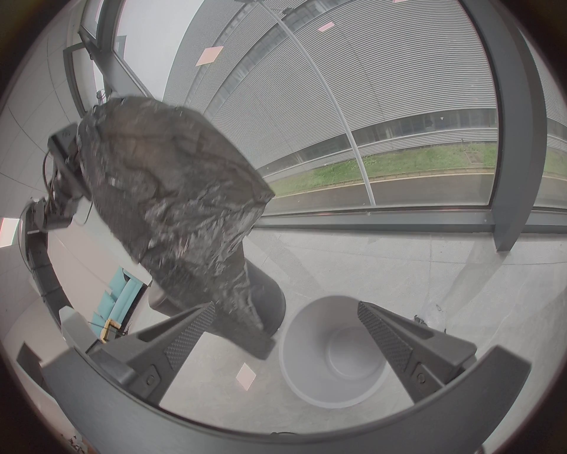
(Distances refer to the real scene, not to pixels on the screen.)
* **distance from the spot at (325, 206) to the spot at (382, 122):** 477 mm
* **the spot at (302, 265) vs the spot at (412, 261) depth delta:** 290 mm
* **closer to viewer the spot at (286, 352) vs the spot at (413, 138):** the spot at (286, 352)
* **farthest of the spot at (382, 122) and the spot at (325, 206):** the spot at (325, 206)
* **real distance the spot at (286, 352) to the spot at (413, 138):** 666 mm
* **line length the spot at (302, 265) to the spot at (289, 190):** 396 mm
